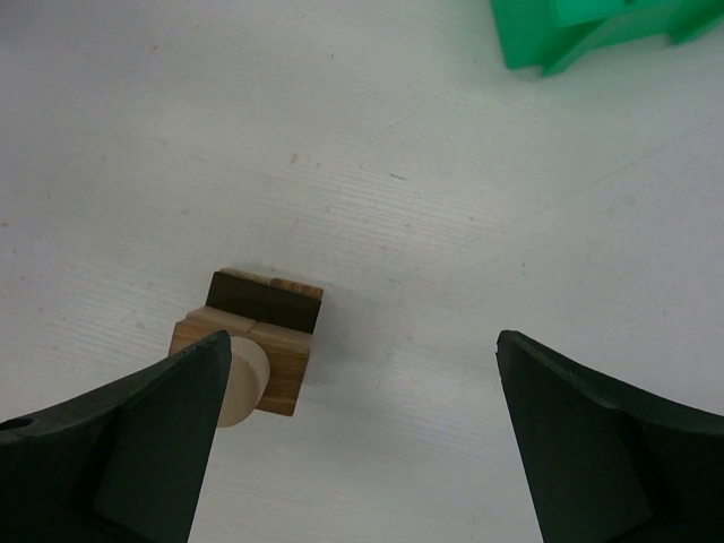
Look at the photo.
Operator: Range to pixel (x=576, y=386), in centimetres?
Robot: 9.6 cm
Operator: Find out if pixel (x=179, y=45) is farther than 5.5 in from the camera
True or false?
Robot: true
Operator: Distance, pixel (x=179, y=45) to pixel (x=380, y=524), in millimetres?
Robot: 311 mm
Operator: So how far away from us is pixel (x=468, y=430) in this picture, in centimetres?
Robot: 27.8 cm
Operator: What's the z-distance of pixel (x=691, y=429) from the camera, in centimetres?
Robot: 6.6 cm
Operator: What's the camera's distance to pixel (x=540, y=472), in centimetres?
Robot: 11.5 cm
